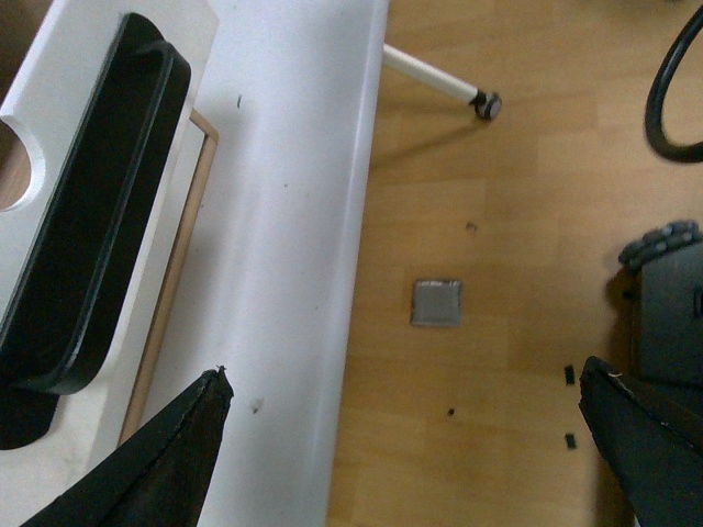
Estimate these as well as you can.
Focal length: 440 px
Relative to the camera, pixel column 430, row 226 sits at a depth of 1.134 m.
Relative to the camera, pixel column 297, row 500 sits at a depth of 0.271 m.
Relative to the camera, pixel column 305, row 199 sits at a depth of 0.351 m.
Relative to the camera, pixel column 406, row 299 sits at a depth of 1.090 m.
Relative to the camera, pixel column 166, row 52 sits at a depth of 0.195 m.
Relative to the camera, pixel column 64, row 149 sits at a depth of 0.175 m.
